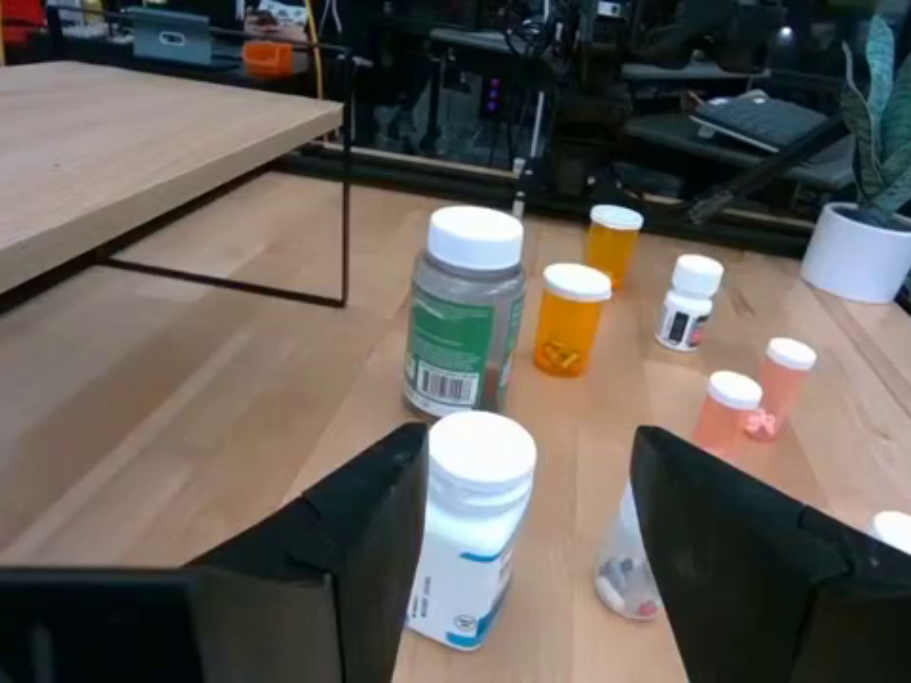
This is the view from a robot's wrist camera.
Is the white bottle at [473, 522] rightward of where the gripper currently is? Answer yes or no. No
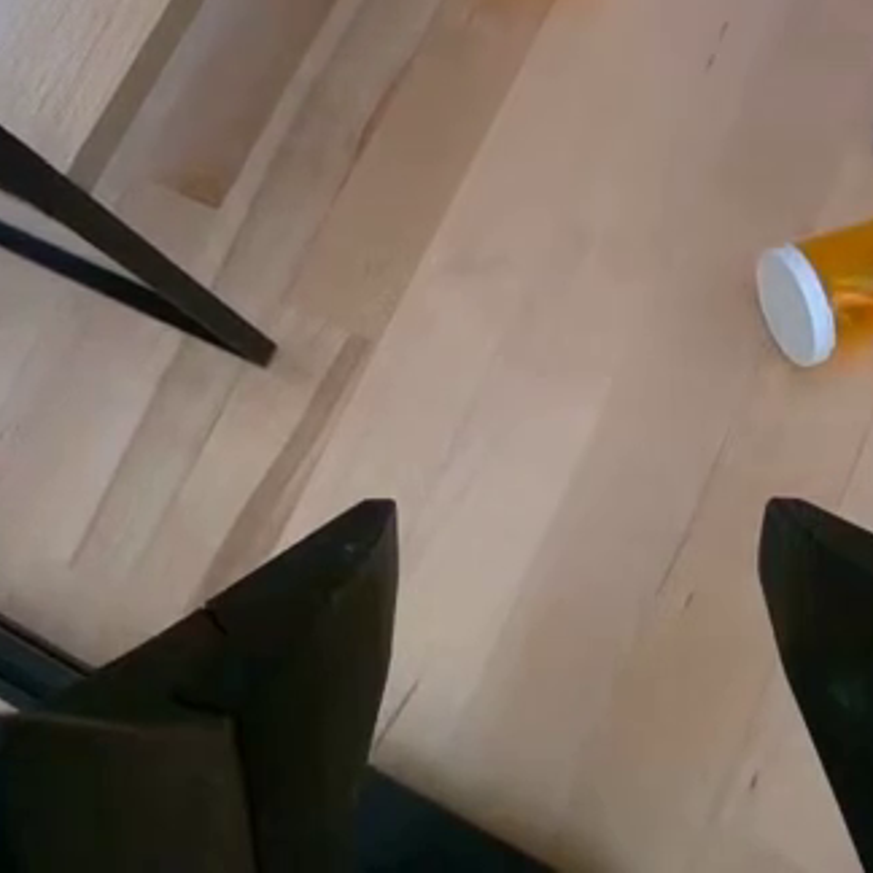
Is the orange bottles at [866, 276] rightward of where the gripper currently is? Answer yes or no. Yes
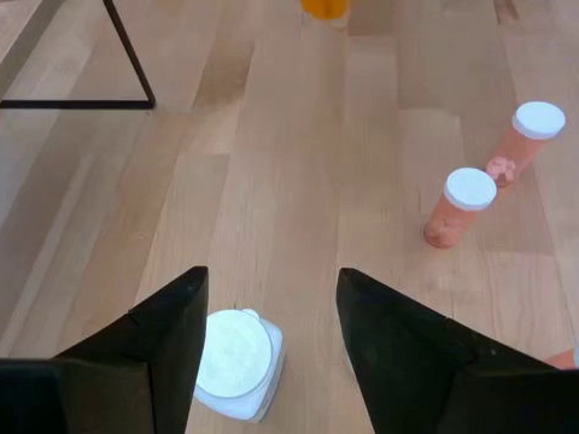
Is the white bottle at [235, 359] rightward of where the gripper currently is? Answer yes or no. No
